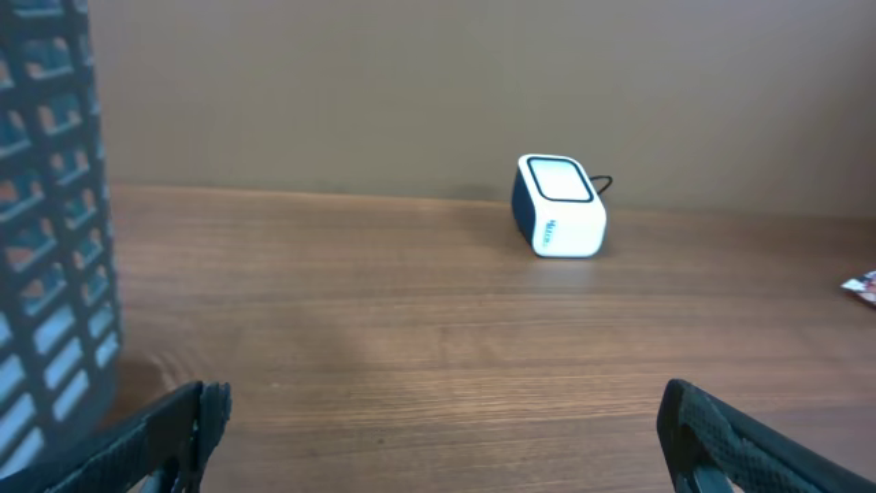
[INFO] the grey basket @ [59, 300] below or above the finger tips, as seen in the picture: above
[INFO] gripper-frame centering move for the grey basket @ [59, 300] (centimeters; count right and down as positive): [-18, 4]
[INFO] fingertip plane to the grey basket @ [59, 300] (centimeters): 11
